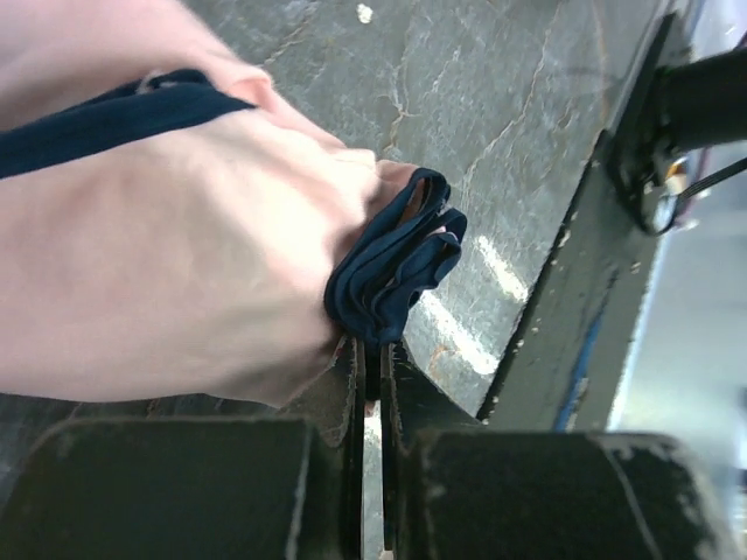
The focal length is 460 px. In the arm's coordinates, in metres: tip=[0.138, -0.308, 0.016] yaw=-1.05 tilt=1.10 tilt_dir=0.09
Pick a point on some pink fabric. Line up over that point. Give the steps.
Pink fabric: pixel (167, 259)
Spot straight below the gripper: (355, 337)
Error right in the picture ≈ -0.066 m
Error up in the picture ≈ 0.020 m
Picture right, in the arm's axes = (cos(yaw), sin(yaw)) = (cos(-1.05), sin(-1.05)) = (0.498, -0.867)
Picture up, in the arm's axes = (-sin(yaw), cos(yaw)) = (0.867, 0.498)
Move = error right × picture right + error up × picture up = -0.066 × (0.498, -0.867) + 0.020 × (0.867, 0.498) = (-0.016, 0.067) m
Target = tip + move = (0.138, -0.308) + (-0.016, 0.067) = (0.122, -0.241) m
Length of the move = √((-0.016)² + 0.067²) = 0.069 m
Lined up to begin with (within 0.02 m)? 0.069 ≥ 0.02, so no
